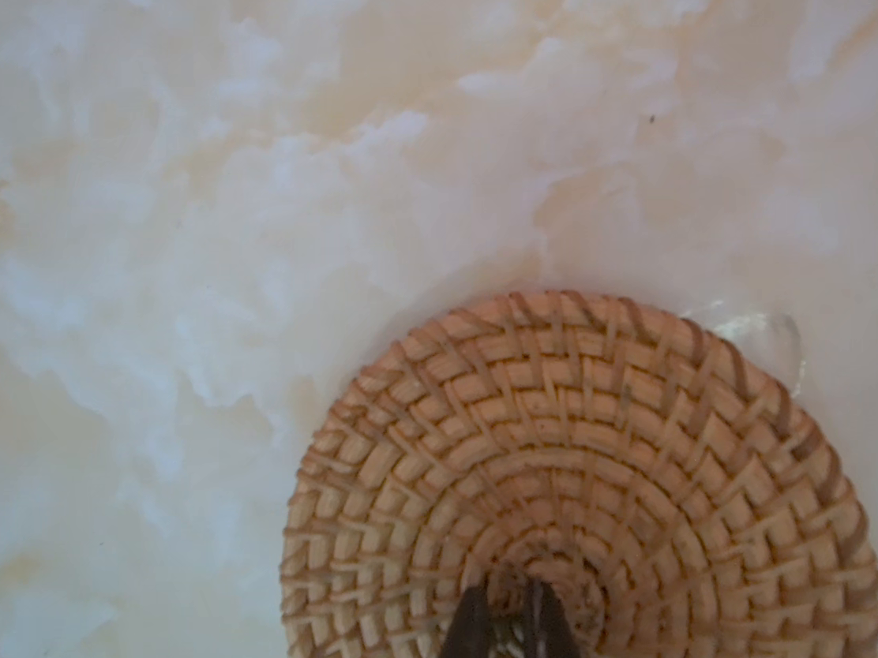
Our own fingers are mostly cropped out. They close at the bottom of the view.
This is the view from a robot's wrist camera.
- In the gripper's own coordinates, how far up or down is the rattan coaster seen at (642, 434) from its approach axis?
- Up 3.0 cm.
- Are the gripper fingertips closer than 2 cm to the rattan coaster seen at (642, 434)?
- No.
